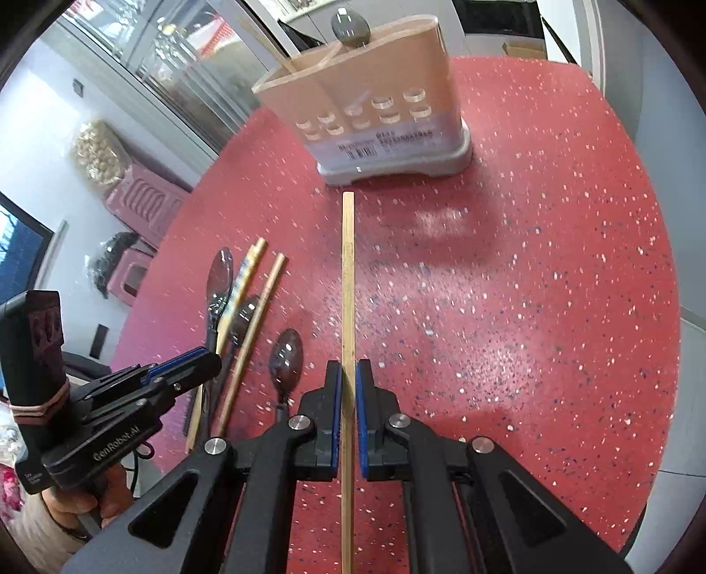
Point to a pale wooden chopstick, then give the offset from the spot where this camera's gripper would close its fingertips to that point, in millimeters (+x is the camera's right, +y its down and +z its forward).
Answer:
(348, 264), offset (0, -56, 10)

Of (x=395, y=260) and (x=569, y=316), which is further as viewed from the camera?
(x=395, y=260)

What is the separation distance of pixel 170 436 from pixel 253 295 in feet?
0.659

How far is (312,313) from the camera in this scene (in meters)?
0.212

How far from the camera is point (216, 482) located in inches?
1.97

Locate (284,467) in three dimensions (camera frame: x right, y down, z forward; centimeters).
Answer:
(-1.5, 4.2, 5.8)

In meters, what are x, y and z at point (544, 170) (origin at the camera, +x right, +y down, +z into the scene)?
(0.167, -0.110, 0.163)

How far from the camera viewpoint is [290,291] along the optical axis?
0.762 feet

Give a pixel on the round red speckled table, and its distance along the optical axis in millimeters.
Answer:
[551, 287], 136 millimeters

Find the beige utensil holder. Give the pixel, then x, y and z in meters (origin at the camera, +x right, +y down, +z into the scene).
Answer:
(375, 118), at (0.022, -0.137, 0.169)

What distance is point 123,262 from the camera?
1090 mm

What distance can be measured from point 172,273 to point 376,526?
42.8 cm

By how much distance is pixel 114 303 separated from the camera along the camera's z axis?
4.083ft

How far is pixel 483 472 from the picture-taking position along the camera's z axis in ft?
0.172

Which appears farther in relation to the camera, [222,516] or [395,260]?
[395,260]

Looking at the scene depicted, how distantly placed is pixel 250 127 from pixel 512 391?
0.668 meters

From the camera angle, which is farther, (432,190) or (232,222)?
(232,222)

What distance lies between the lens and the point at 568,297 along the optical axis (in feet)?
0.418

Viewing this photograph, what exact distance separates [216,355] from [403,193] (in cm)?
19.8

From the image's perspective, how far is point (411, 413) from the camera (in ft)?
0.493
